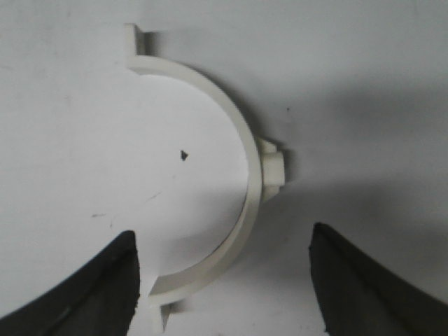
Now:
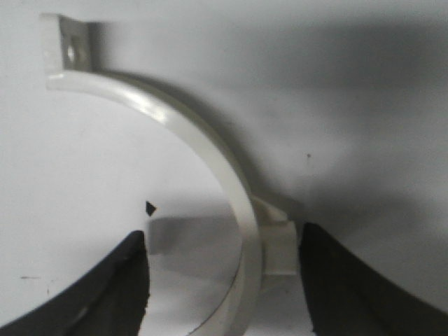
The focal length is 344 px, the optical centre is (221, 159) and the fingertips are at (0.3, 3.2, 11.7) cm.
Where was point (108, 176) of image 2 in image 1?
[156, 133]
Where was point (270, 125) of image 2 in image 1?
[261, 90]
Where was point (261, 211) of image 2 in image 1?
[260, 146]
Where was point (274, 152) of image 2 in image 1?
[265, 108]
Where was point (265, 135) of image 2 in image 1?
[258, 97]
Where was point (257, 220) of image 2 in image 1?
[258, 150]
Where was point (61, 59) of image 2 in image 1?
[134, 50]
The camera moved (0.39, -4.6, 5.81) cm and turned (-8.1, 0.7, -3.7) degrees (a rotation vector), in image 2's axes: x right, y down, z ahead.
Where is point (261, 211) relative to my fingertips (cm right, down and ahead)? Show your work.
Match in image 1: (260, 146)
Lens distortion: small
Without the rotation = (260, 146) rotated by (8.1, -0.7, 3.7) degrees = (259, 99)
Shift in y = 99 - 211 = -112 px
Pixels from centre = 99 - 159 = -60 px
Depth = (focal length · move down - pixels from centre · move ahead) / shift = (344 · (-4.6) - (-60) · 5.81) / (-112) = (-1582.4 - (-348.6)) / (-112) = -1233.8 / (-112) = 11.0 cm
Right of the camera = (x - centre x) · depth / focal length = (261 - 221) · 11.0 / 344 = 1.3 cm
Down from the camera = (y - centre y) · depth / focal length = (211 - 159) · 11.0 / 344 = 1.7 cm
From the fingertips = (right, down, depth) - fingertips = (1.3, 1.7, 11.0) - (0.3, 3.2, 11.7) = (1.0, -1.5, -0.7) cm
Between the fingers? maybe
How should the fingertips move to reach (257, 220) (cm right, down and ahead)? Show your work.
Match in image 1: (258, 150)
Lens distortion: small
Without the rotation = (258, 150) rotated by (8.1, -0.7, 3.7) degrees = (256, 103)
Shift in y = 103 - 220 = -117 px
Pixels from centre = 103 - 159 = -56 px
Depth = (focal length · move down - pixels from centre · move ahead) / shift = (344 · (-4.6) - (-56) · 5.81) / (-117) = (-1582.4 - (-325.36)) / (-117) = -1257.04 / (-117) = 10.7 cm
Right of the camera = (x - centre x) · depth / focal length = (257 - 221) · 10.7 / 344 = 1.1 cm
Down from the camera = (y - centre y) · depth / focal length = (220 - 159) · 10.7 / 344 = 1.9 cm
From the fingertips = (right, down, depth) - fingertips = (1.1, 1.9, 10.7) - (0.3, 3.2, 11.7) = (0.8, -1.3, -1.0) cm
Between the fingers? maybe
